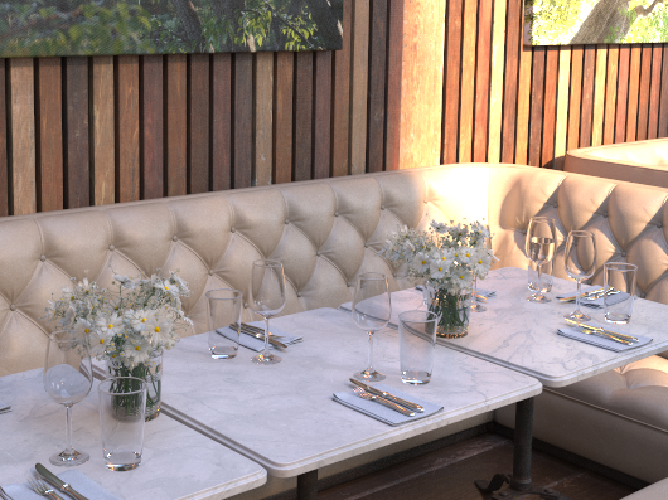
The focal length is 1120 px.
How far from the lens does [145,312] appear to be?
224cm

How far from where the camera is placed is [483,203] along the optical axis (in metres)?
4.67

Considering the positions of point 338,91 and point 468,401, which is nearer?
point 468,401

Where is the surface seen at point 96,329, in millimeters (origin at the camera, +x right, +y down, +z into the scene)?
(-466, 154, 2202)

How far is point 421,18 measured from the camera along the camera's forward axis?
4.59 meters

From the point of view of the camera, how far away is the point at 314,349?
284 cm

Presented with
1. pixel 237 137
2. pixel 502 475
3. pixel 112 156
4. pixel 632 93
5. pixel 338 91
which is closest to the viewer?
pixel 502 475

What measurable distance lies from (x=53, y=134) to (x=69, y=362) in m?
1.67

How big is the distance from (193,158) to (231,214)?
26 centimetres

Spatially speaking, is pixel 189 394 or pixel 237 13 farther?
pixel 237 13

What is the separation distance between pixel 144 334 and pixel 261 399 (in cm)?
39

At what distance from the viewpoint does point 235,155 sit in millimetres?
4082

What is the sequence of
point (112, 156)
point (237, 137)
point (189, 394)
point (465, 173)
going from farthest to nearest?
point (465, 173), point (237, 137), point (112, 156), point (189, 394)

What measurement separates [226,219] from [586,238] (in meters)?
1.32

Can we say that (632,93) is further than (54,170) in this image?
Yes

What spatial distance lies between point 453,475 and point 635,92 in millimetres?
2718

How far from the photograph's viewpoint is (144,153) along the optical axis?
383 centimetres

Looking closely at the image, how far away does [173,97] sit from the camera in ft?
12.7

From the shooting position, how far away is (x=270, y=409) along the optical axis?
2.44m

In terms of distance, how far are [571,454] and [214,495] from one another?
207cm

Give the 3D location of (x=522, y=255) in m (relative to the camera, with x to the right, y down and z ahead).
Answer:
(0.76, 0.02, 4.53)

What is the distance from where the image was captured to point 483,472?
3.77 m

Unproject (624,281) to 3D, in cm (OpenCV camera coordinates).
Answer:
(79, 8, 307)
